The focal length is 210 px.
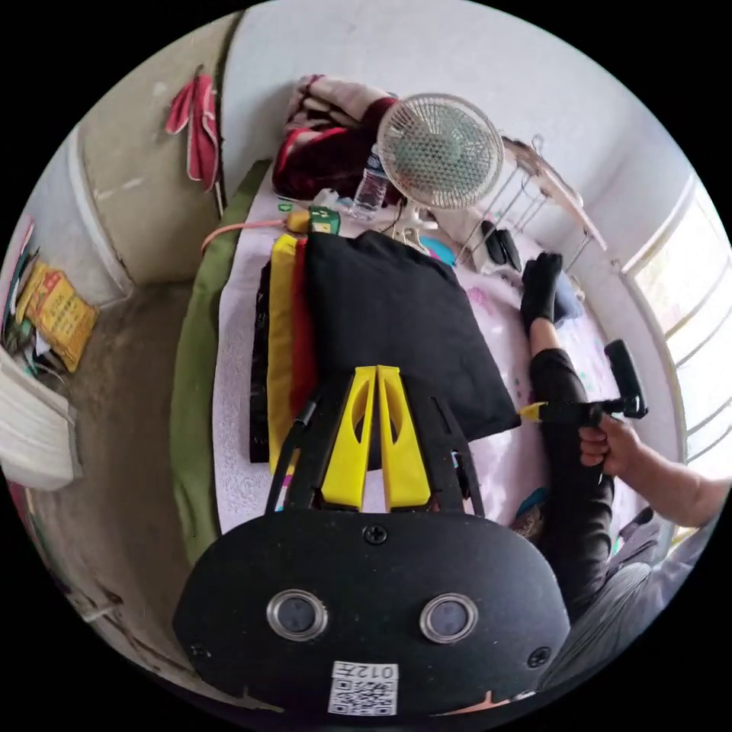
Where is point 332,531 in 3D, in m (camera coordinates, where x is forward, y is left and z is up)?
(0.047, 0.010, -0.042)

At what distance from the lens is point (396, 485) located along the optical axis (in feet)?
0.21

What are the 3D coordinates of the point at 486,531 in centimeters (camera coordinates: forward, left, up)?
(4.4, -3.2, -4.4)

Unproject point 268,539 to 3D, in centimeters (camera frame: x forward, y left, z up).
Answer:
(4.3, 2.8, -4.5)

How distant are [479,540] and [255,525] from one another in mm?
62

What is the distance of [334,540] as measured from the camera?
0.04 meters

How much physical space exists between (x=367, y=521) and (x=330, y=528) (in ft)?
0.03

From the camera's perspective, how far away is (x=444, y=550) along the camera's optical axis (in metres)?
0.04

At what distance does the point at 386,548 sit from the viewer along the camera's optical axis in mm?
43

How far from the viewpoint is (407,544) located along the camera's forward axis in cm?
4.4

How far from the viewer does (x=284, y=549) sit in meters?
0.04

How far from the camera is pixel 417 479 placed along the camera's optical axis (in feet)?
0.22

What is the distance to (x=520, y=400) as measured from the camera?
31.7 centimetres

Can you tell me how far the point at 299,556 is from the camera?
0.04m
